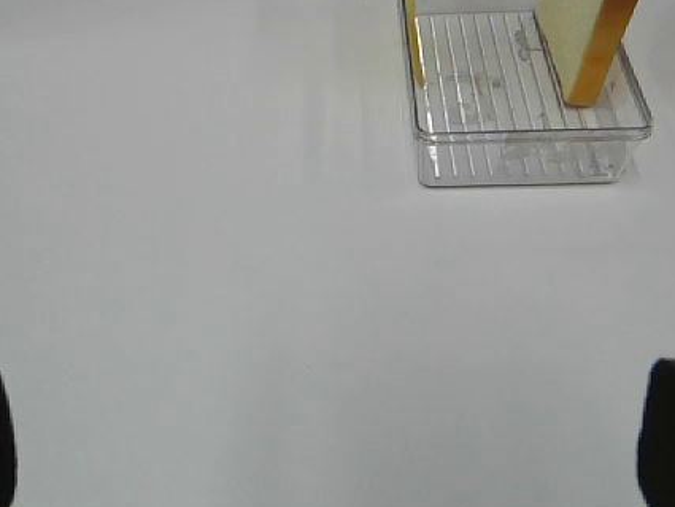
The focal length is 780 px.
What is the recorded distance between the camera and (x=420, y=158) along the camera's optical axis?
47.0cm

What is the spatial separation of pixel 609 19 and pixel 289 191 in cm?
21.5

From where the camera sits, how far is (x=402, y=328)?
1.364 ft

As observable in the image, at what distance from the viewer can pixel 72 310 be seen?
42.3 cm

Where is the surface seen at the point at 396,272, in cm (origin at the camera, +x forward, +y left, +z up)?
(43.7, -3.3, -1.1)

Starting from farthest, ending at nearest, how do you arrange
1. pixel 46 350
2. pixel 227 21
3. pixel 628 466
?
1. pixel 227 21
2. pixel 46 350
3. pixel 628 466

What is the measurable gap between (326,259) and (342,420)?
9.7 cm

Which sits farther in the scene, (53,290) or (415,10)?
(415,10)

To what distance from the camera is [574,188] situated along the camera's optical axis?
1.561 feet

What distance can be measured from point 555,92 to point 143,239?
288mm

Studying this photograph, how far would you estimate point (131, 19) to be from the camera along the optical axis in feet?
1.90

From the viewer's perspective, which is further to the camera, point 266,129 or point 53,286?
point 266,129

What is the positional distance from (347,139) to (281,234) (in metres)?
0.09

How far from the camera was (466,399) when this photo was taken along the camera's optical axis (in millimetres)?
390

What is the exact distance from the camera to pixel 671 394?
114mm

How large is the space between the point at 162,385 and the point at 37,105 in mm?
237

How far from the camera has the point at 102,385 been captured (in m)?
0.40

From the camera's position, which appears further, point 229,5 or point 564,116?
point 229,5

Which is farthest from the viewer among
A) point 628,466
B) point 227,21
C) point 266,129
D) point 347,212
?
point 227,21

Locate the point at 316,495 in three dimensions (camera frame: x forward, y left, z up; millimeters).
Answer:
(362, 9, -109)

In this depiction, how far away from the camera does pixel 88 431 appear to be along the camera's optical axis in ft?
1.25

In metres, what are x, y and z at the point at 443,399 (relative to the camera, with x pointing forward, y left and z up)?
(0.390, -0.052, -0.071)
